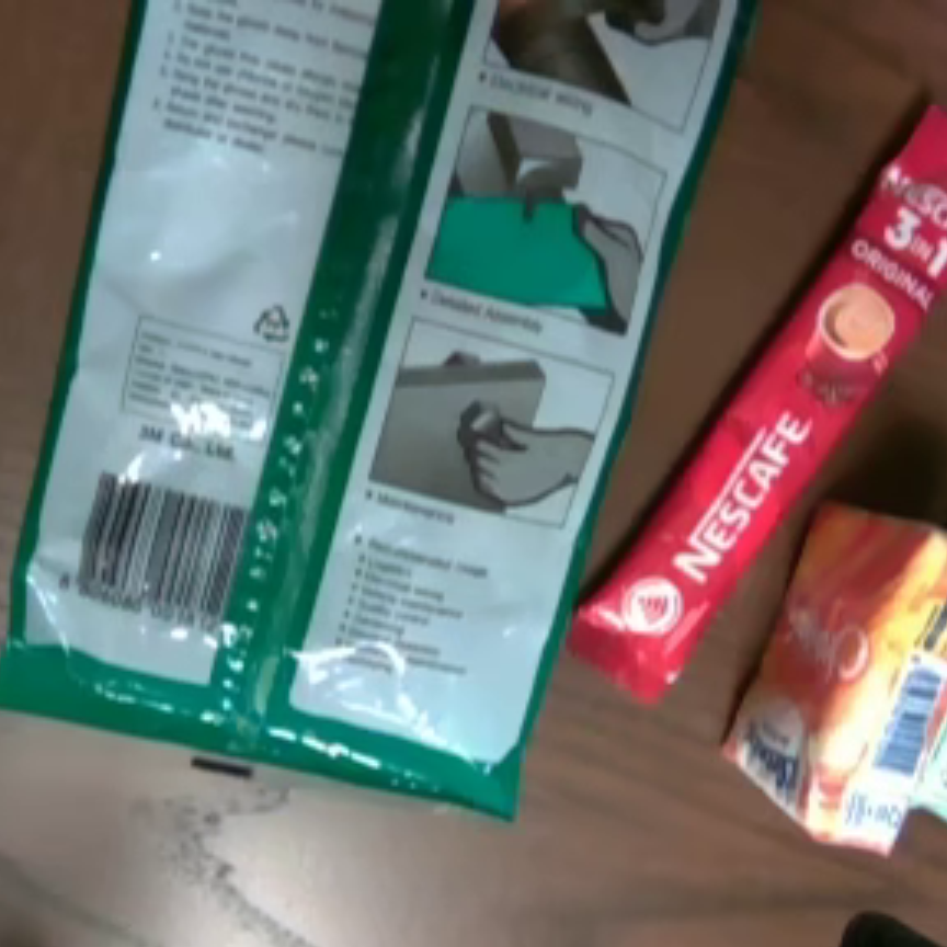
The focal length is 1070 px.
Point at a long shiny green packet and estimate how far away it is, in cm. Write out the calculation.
Pixel: (340, 363)
Endpoints: (77, 294), (627, 412)
Apparent span = sqrt((627 - 77)^2 + (412 - 294)^2) = 563 px
Real span: about 13.1 cm
Depth = focal length * real span / apparent span = 1070 * 13.1 / 563 = 24.9 cm
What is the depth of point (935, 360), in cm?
27.0
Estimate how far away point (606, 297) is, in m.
0.24
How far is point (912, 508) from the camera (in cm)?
27.9
